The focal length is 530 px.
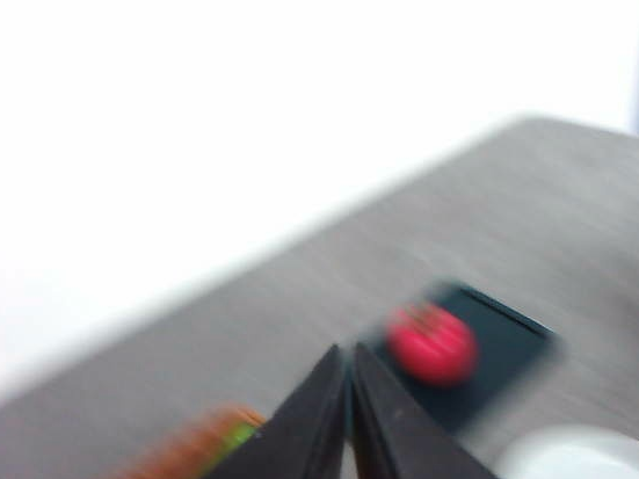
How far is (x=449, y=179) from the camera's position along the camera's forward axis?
99.2 centimetres

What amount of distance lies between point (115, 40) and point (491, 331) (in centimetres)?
56.3

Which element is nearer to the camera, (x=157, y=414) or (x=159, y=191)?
(x=157, y=414)

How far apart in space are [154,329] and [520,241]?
0.548m

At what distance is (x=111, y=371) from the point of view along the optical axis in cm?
68.7

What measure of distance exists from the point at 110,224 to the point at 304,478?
0.681m

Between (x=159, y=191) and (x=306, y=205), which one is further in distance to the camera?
(x=306, y=205)

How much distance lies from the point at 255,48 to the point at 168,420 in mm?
490

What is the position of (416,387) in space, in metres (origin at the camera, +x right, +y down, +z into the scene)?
(0.108, 0.164, 0.579)

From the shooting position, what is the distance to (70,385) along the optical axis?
67.9cm

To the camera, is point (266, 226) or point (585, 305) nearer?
point (585, 305)

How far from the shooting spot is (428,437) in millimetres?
81

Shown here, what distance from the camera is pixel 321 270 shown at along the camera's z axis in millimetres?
800

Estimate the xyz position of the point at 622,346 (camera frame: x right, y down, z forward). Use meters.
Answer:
(0.346, 0.122, 0.589)

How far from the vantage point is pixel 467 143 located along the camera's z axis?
1085mm

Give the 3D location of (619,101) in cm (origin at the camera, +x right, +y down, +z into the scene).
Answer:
(81.9, -37.7, 139.7)

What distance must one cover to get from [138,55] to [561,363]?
611mm

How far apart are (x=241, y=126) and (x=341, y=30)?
218mm

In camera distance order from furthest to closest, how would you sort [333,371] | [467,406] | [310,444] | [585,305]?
[585,305], [467,406], [333,371], [310,444]

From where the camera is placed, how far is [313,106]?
82.3 centimetres

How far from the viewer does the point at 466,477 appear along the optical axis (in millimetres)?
71

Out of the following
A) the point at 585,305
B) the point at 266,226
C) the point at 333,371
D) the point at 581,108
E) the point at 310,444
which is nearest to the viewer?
the point at 310,444

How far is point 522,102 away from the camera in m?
1.142
